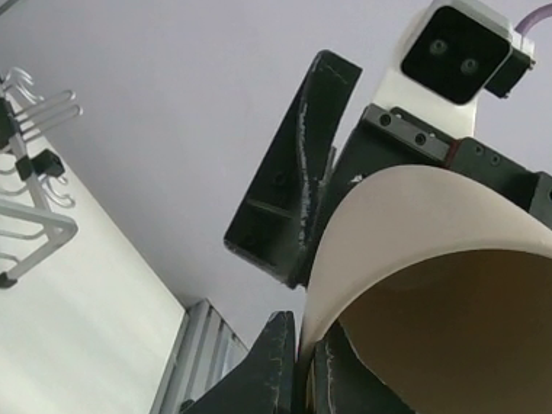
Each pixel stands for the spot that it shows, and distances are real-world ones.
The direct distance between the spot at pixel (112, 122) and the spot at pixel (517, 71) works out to 576 millimeters.
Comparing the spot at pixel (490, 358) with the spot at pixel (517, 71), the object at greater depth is the spot at pixel (517, 71).
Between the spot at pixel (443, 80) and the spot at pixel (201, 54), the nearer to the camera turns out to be the spot at pixel (443, 80).
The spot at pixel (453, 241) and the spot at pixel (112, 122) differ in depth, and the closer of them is the spot at pixel (453, 241).
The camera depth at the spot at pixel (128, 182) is 783 millimeters.
